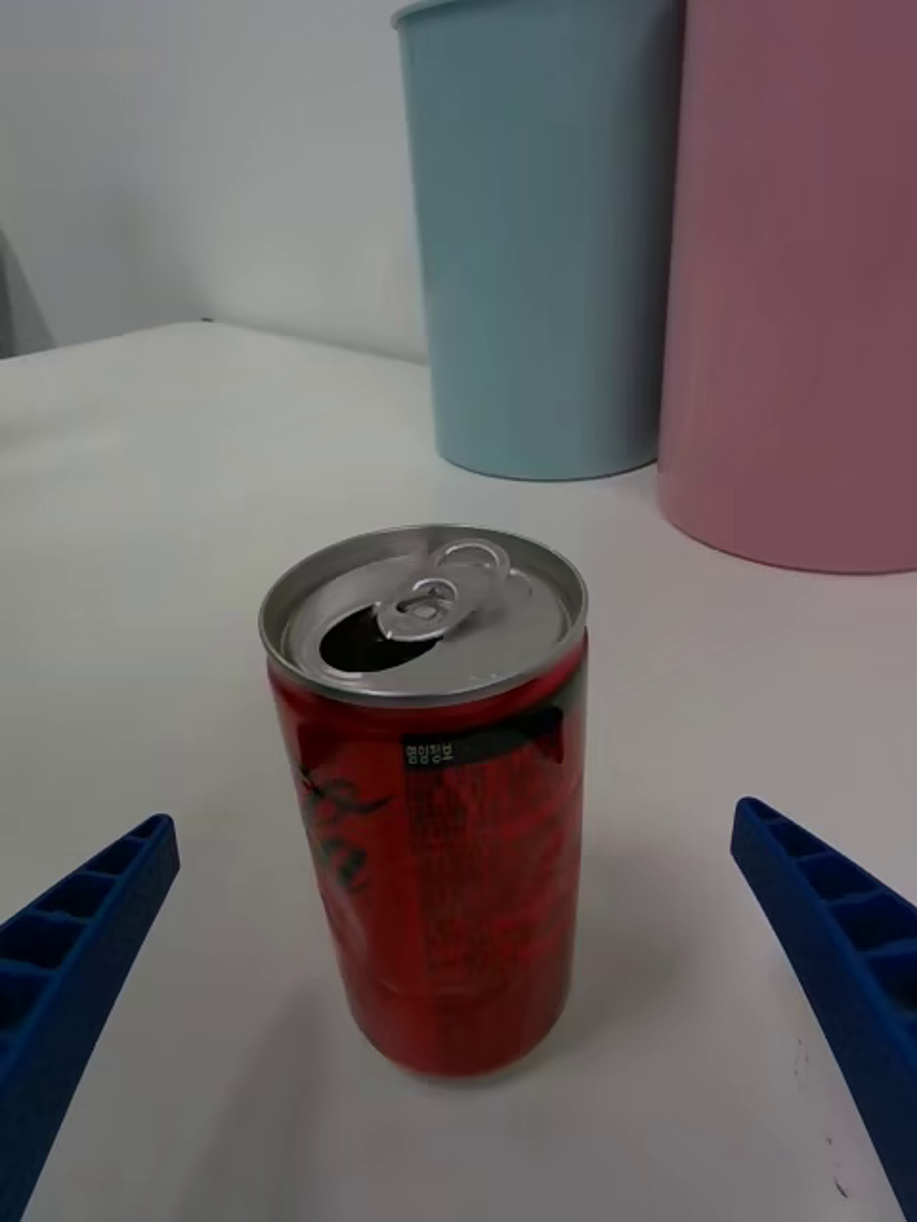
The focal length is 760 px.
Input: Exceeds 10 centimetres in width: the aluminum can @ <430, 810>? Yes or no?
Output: No.
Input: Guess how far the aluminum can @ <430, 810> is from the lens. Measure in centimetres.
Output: 11.0 centimetres.
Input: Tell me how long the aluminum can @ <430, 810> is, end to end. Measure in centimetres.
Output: 10.9 centimetres.
